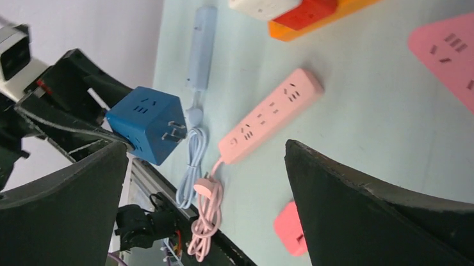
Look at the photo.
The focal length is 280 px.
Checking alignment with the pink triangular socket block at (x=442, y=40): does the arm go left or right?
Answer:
Right.
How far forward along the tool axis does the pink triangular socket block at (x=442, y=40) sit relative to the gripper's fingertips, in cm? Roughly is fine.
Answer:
Approx. 12 cm.
